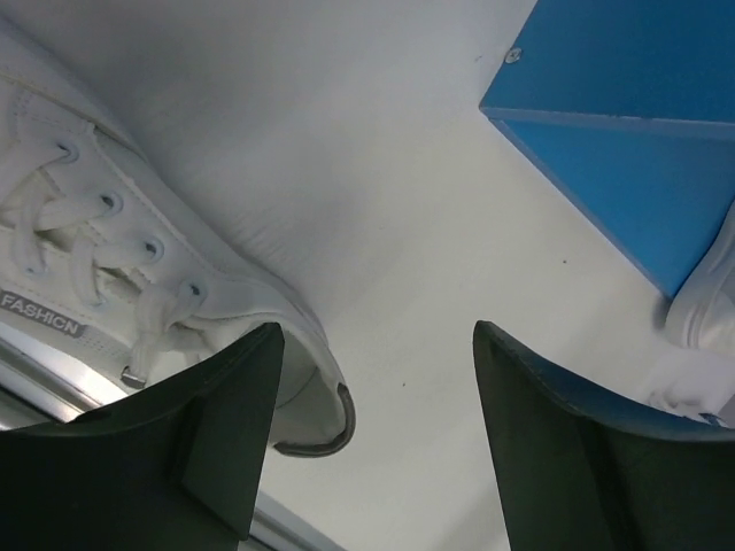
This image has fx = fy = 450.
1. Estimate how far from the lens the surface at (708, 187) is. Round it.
roughly 44 cm
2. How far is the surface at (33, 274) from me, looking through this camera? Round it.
roughly 15 cm
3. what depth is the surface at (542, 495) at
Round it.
roughly 9 cm
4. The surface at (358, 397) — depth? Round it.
roughly 32 cm
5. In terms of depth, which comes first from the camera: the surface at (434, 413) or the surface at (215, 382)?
the surface at (215, 382)
